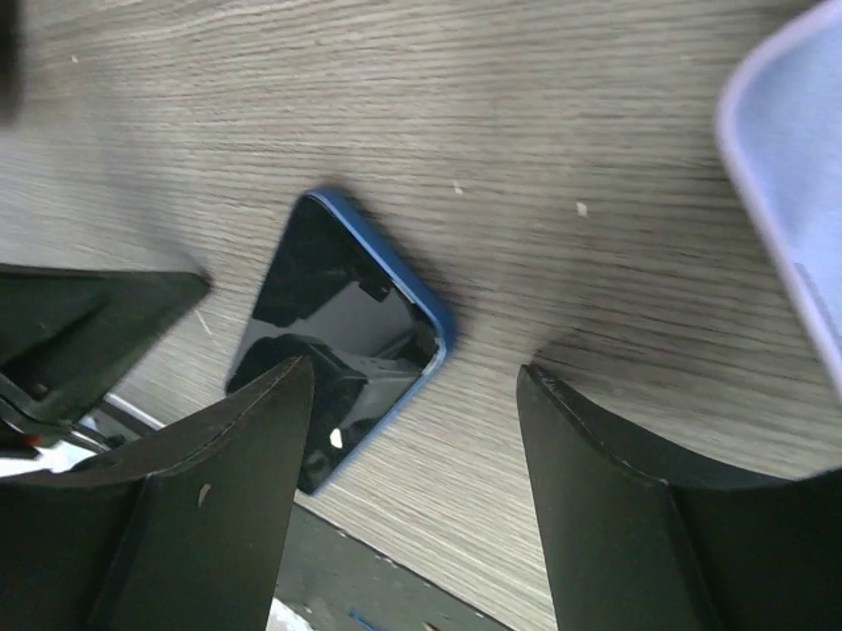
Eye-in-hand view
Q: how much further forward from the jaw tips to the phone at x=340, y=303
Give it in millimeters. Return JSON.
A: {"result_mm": 32}
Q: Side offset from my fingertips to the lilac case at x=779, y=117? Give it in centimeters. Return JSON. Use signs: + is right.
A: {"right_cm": 6.6}
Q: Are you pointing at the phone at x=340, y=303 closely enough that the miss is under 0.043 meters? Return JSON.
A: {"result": true}
